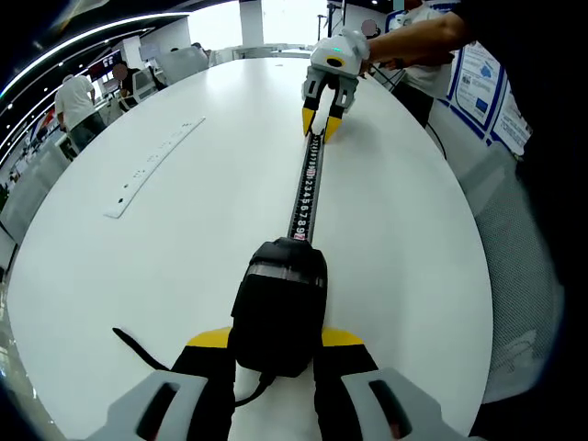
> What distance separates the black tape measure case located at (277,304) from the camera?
Looks like 8.0cm.
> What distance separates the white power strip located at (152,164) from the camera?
Looks like 27.6cm.
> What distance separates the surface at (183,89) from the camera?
Looks like 59.2cm.
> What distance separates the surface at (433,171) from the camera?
Looks like 27.8cm.
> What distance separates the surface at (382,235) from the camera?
Looks like 20.0cm.
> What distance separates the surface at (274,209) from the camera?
Looks like 21.7cm.
